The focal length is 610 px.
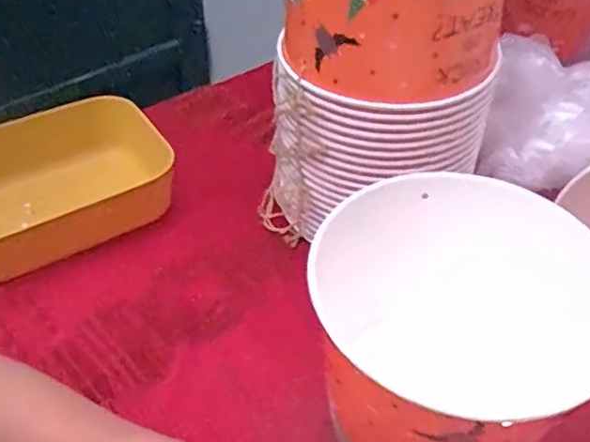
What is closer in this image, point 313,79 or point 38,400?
point 38,400

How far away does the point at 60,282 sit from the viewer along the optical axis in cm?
49.4

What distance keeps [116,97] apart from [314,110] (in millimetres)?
243

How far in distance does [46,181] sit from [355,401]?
382 millimetres

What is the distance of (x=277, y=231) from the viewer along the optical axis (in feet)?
1.73

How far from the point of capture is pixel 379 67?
1.268ft

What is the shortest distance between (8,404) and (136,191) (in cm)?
19.7

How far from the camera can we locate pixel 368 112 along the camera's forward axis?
0.41m

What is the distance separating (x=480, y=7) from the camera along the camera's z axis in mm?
378

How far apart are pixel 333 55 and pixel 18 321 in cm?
31.0

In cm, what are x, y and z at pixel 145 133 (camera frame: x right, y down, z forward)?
(-14.2, -8.2, 57.5)

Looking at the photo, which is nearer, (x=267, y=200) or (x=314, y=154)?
(x=314, y=154)

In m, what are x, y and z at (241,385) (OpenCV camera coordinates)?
(-0.038, 0.117, 0.433)

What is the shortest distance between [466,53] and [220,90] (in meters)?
0.36

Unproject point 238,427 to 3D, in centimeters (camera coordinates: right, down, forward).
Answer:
(-3.9, 14.2, 41.6)

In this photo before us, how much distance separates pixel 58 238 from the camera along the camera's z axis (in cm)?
48.5

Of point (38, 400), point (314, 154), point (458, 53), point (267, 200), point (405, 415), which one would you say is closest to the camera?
point (405, 415)

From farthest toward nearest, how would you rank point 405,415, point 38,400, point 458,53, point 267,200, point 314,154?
point 267,200
point 314,154
point 458,53
point 38,400
point 405,415

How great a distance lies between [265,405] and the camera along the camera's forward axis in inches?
16.74

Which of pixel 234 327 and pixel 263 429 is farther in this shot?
pixel 234 327

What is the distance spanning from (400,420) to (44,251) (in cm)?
32.5

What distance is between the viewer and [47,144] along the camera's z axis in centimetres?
56.5

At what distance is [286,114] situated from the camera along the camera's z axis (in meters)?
0.46
